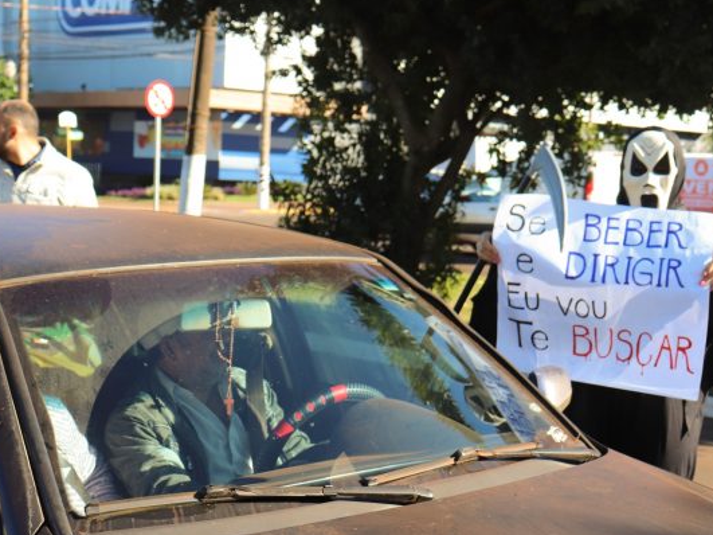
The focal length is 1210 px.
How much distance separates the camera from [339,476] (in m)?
2.76

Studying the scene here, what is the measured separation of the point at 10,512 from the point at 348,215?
11.1 meters

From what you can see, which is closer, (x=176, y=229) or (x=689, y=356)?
(x=176, y=229)

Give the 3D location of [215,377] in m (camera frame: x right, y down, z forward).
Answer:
(-0.35, 0.27, 3.01)

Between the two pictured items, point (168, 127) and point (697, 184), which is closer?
point (697, 184)

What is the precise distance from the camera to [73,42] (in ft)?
182

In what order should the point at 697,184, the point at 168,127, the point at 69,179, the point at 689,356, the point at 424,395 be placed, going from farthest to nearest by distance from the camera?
the point at 168,127
the point at 697,184
the point at 69,179
the point at 689,356
the point at 424,395

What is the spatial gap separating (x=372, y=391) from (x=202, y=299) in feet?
1.69

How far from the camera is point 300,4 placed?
40.6 feet

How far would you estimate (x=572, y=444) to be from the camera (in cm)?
326

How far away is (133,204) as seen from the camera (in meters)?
41.4

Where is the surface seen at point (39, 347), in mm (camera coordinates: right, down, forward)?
(-699, 176, 2681)

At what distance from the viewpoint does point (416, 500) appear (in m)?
2.66

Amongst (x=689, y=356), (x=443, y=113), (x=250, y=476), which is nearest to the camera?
(x=250, y=476)

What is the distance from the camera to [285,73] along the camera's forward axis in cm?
1393

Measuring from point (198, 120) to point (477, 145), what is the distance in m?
8.18

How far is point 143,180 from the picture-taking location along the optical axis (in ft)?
173

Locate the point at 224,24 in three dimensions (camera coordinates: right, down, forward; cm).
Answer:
(-154, -283, 1427)

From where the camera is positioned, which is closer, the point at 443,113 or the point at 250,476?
the point at 250,476

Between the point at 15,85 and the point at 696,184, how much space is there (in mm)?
32472

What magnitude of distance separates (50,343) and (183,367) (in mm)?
380

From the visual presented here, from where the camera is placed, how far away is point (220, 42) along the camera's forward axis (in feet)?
160

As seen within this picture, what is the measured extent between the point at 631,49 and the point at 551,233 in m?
6.88
